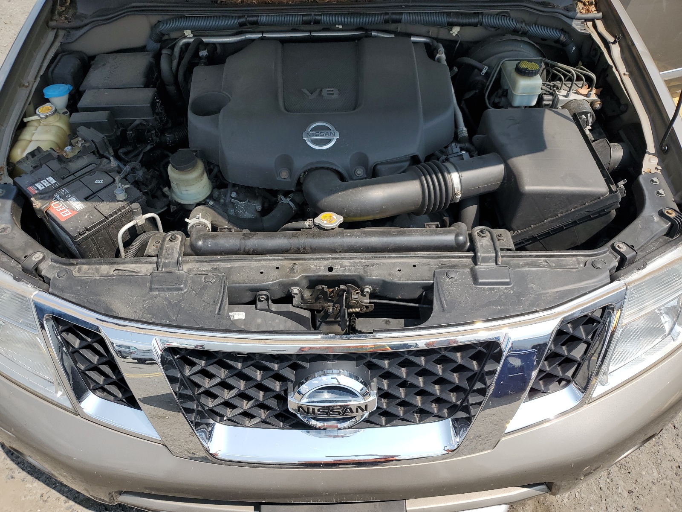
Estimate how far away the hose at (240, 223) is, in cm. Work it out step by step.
Endpoints: (190, 215), (304, 199)
Real size: about 27.9 cm
Apparent size = sqrt((304 - 190)^2 + (215 - 199)^2) = 115 px
Focal length: about 510 px
Distance from the camera = focal length * real size / apparent size = 510 * 27.9 / 115 = 123.7 cm
